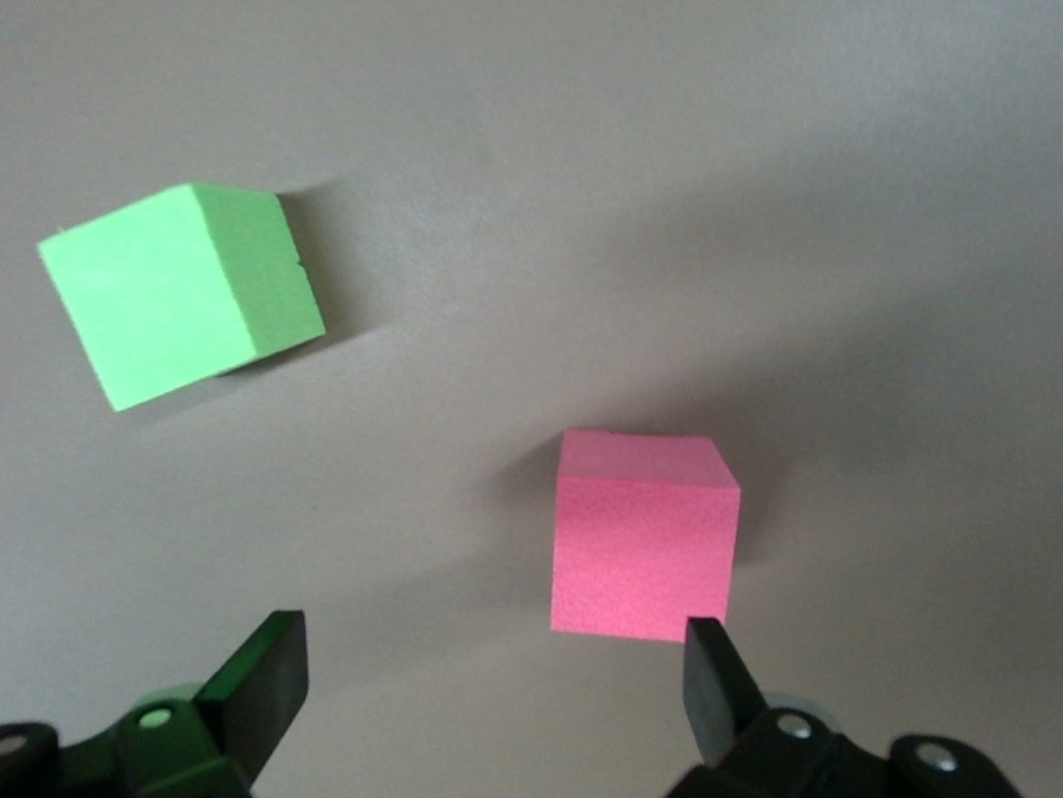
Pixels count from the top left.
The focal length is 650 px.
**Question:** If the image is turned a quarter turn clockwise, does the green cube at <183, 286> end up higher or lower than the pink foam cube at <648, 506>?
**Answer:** higher

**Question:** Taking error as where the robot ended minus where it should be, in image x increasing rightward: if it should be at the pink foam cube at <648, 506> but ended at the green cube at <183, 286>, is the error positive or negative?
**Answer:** negative

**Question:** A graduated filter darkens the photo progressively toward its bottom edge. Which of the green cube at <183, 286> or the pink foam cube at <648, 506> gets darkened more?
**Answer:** the pink foam cube

